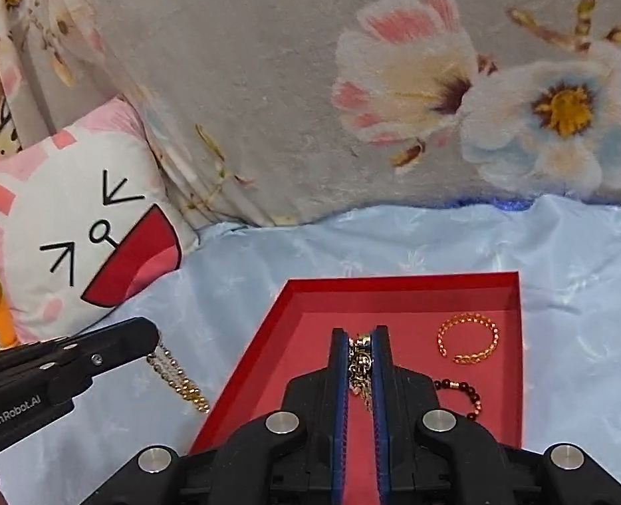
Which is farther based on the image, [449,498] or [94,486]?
[94,486]

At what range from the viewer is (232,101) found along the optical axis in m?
0.52

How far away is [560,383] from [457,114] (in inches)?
11.80

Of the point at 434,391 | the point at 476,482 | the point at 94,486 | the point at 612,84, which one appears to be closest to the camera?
the point at 476,482

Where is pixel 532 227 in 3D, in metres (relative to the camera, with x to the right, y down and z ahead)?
(0.242, -0.026, 0.404)

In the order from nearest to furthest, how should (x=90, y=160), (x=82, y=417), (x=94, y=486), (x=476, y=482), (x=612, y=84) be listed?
1. (x=476, y=482)
2. (x=612, y=84)
3. (x=94, y=486)
4. (x=82, y=417)
5. (x=90, y=160)

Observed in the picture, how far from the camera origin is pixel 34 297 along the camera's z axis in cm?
54.2

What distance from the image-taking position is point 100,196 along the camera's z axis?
1.921 feet

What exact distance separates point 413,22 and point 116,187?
1.622 feet

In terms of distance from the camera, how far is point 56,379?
5.12 inches

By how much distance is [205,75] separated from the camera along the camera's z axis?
50.8 cm

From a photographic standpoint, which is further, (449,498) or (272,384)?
(272,384)

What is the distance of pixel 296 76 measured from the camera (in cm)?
46.1

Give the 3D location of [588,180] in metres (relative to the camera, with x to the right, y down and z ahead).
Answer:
(0.323, -0.084, 0.398)

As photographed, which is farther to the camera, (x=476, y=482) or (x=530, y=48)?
(x=530, y=48)

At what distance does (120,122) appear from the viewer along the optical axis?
2.139 feet

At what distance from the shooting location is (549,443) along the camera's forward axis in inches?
9.68

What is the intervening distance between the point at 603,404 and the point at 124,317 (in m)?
0.61

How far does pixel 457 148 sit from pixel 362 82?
0.14 m

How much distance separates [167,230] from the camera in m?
0.64

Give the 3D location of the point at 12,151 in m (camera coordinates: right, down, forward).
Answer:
(-0.582, -0.185, 0.626)

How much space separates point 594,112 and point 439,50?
17.9 cm

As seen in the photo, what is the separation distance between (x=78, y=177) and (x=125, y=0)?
0.28 m
